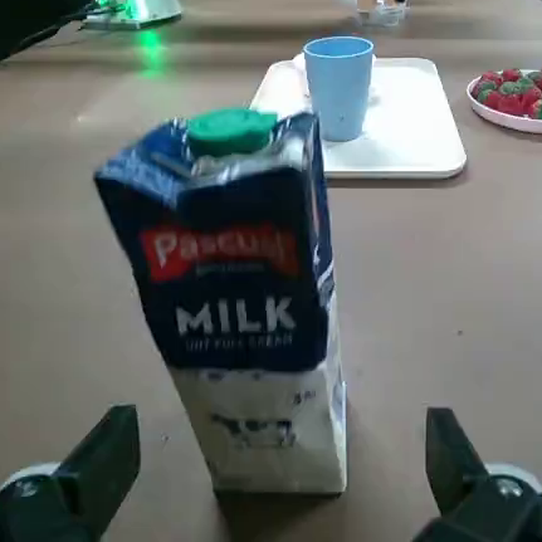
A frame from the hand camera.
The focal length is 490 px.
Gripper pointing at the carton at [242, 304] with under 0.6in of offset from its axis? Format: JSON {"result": false}
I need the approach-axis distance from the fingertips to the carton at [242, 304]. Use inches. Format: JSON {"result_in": 0.8}
